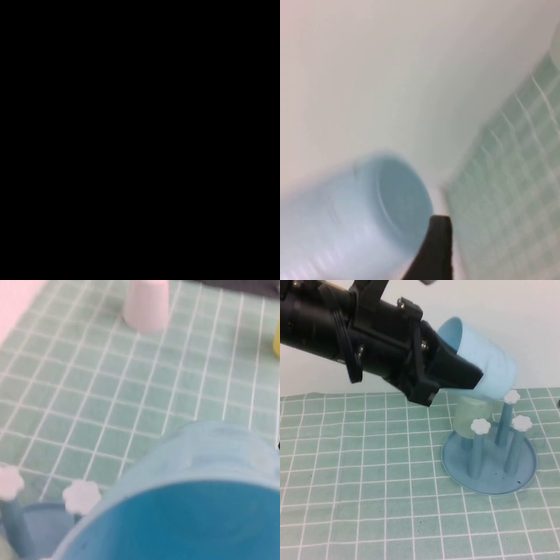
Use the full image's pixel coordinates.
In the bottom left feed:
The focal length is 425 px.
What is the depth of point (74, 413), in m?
0.579
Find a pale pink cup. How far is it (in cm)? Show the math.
Pixel: (147, 304)
Edges: (123, 306), (168, 306)
Size in the image = 168 - 123 = 45 px
Real size ≈ 7.4 cm
Depth = focal length · real size / size in the image = 425 · 7.4 / 45 = 69.9 cm
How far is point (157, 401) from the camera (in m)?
0.616
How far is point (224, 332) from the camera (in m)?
0.742
